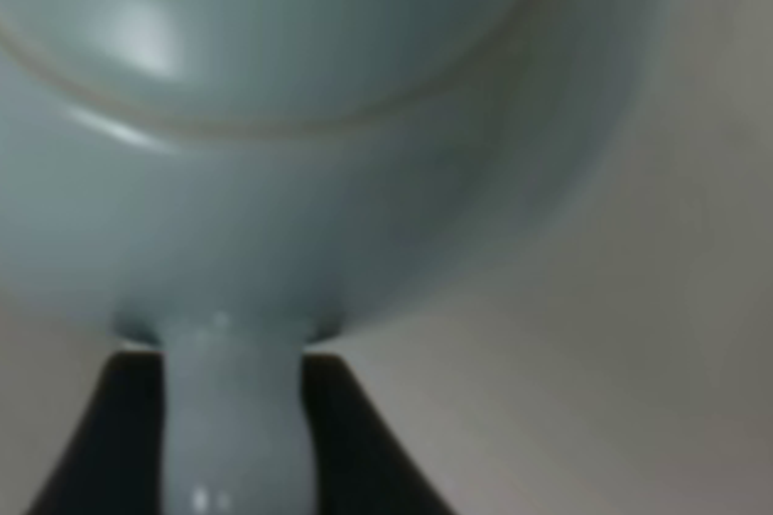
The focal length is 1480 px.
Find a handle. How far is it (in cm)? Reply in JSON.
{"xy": [268, 454], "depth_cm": 9.7}
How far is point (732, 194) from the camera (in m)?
0.223
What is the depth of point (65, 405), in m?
0.387
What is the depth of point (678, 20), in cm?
21.7
